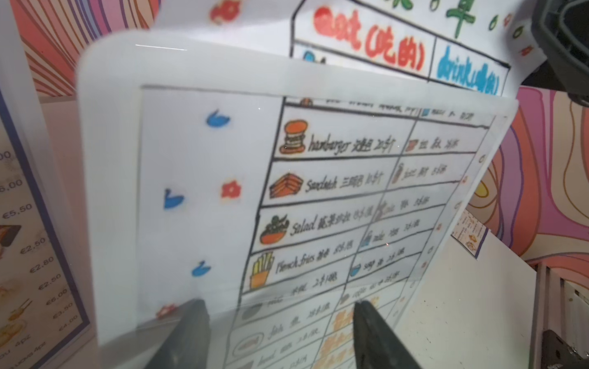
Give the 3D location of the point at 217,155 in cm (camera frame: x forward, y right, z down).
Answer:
(7.7, -2.2, -0.8)

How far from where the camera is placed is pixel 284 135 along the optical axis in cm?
8.7

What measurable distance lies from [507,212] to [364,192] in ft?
2.408

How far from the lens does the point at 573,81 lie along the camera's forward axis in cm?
16.4

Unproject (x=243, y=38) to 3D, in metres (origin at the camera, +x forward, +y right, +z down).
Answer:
(0.069, -0.014, -0.036)

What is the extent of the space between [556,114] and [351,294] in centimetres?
66.8

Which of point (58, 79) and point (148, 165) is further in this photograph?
point (58, 79)

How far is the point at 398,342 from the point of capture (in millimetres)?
79

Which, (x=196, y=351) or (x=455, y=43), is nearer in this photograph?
(x=196, y=351)

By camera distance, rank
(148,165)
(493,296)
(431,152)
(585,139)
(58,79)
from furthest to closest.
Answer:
(585,139), (493,296), (58,79), (431,152), (148,165)

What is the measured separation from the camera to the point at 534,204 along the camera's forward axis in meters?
0.647

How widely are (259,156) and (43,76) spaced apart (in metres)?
0.514

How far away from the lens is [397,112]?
0.109m

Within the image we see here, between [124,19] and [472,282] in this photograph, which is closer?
[124,19]

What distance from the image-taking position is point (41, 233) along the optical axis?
0.169 metres

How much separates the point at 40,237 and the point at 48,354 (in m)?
0.102

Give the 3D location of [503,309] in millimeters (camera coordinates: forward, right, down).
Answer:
(515, 357, 197)

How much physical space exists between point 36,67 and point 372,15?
0.523m

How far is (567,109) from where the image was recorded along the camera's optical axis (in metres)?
0.563

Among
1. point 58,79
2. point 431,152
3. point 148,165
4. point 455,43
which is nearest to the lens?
point 148,165

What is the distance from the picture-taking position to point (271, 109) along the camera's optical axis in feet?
0.261

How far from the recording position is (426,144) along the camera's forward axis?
0.425 feet

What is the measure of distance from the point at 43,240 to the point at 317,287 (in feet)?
0.578
